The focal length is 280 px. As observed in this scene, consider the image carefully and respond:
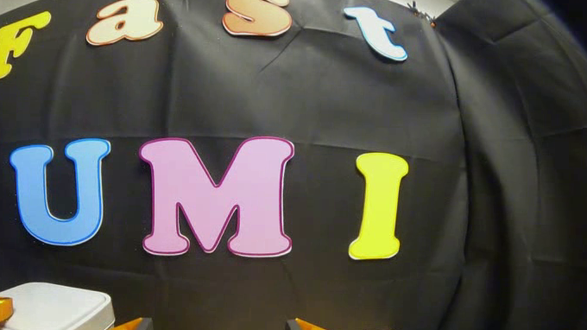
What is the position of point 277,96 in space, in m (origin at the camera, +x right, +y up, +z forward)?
(-0.031, 0.190, 0.660)

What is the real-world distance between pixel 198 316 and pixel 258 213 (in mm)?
344

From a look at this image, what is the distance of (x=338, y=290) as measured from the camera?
652 millimetres

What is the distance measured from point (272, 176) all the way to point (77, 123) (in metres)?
0.520

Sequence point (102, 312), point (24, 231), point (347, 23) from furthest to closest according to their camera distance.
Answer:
1. point (347, 23)
2. point (24, 231)
3. point (102, 312)

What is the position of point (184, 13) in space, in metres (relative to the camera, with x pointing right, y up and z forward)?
(-0.258, 0.508, 0.635)

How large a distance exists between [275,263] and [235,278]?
10.6 centimetres

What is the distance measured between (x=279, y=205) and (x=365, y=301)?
40.5 centimetres

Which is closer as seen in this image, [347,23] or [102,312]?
[102,312]

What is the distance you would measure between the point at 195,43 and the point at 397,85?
574 millimetres

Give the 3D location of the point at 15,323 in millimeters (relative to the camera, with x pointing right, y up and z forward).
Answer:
(-323, -207, 144)

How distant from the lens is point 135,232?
54.7 cm

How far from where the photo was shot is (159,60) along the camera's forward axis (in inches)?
23.84

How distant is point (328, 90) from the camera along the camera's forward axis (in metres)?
0.698

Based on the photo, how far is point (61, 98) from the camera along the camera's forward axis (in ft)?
1.759

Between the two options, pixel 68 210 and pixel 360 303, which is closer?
pixel 68 210

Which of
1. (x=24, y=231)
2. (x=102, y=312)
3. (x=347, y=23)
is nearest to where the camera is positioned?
(x=102, y=312)

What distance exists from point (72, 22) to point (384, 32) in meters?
1.013

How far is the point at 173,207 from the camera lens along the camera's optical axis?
1.859 ft

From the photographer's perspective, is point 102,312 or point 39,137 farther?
point 39,137

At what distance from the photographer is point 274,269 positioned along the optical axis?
613mm

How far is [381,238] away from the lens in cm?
68.6

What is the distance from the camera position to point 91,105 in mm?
554
